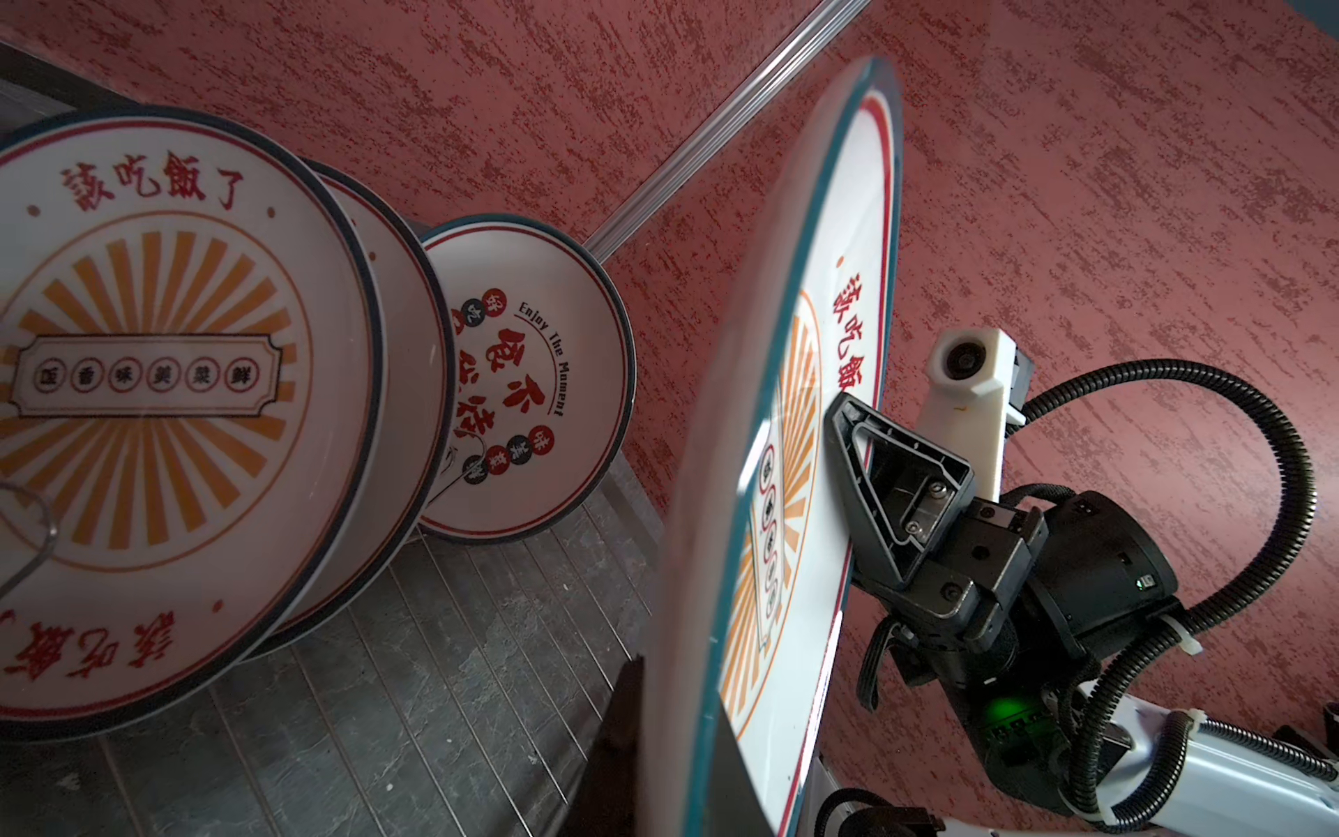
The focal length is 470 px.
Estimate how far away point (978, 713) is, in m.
0.256
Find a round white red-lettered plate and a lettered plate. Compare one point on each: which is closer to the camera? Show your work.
Round white red-lettered plate: pixel (192, 361), depth ≈ 15.5 cm
Lettered plate: pixel (420, 356), depth ≈ 17.5 cm
Depths: 15.5 < 17.5
Closer: round white red-lettered plate
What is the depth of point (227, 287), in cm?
15.9
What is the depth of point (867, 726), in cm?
64.9
